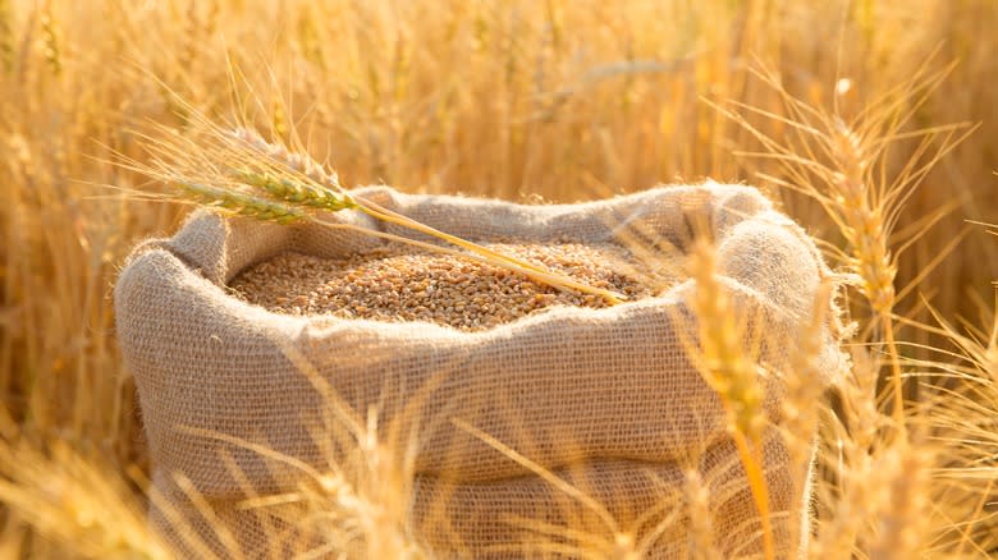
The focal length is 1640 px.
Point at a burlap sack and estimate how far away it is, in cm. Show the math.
Location: (479, 379)
Endpoints: (136, 379), (842, 363)
Apparent span = √((842 − 136)² + (379 − 363)²) = 706 px
Actual span ≈ 33.7 cm
Distance from the camera = focal length × actual span ÷ apparent span = 1640 × 33.7 ÷ 706 = 78.3 cm
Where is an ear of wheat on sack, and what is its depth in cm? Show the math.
Location: (300, 193)
Endpoints: (146, 143), (626, 297)
Apparent span = √((626 − 146)² + (297 − 143)²) = 504 px
Actual span ≈ 25.9 cm
Distance from the camera = focal length × actual span ÷ apparent span = 1640 × 25.9 ÷ 504 = 84.3 cm
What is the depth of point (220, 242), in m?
0.880
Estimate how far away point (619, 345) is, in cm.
77.5
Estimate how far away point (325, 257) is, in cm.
97.8
